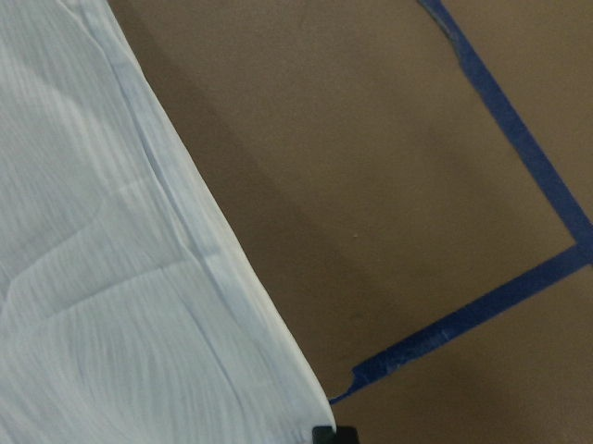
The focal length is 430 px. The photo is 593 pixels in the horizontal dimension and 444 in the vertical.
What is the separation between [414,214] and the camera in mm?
200

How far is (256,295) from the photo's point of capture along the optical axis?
17.8cm

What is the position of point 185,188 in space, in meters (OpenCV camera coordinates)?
(-0.051, -0.015, 0.197)

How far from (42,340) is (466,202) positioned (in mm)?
205

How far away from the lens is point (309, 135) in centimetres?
21.0

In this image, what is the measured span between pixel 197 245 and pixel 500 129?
14.9 cm

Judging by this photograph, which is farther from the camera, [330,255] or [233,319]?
[330,255]

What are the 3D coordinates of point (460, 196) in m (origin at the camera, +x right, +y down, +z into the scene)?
(0.075, -0.011, 0.198)

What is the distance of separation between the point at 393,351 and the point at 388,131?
0.102 m

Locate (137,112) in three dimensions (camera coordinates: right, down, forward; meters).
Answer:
(-0.076, -0.052, 0.204)

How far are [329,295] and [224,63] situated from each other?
0.422ft

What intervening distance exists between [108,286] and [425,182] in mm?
154

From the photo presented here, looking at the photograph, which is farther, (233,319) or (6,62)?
(6,62)

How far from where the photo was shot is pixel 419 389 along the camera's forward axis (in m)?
0.191

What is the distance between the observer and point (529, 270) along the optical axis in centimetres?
19.1

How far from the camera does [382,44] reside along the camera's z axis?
210 mm

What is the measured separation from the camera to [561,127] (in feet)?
0.642

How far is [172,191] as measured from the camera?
0.643 ft

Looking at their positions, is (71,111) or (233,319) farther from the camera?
(71,111)

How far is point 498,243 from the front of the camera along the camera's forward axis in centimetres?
19.4

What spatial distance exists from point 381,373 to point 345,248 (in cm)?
5.9
